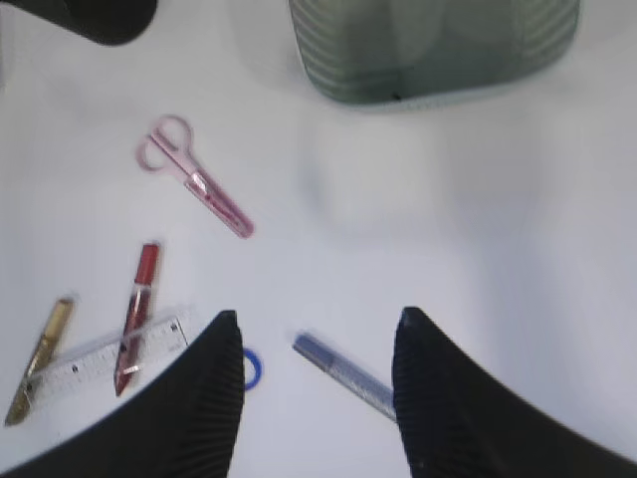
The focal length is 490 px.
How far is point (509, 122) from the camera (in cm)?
33.8
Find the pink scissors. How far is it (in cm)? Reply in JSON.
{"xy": [180, 164], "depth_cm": 39.5}
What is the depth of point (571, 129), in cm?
32.9
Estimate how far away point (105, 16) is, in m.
0.362
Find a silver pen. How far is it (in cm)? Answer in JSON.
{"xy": [356, 380], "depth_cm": 36.1}
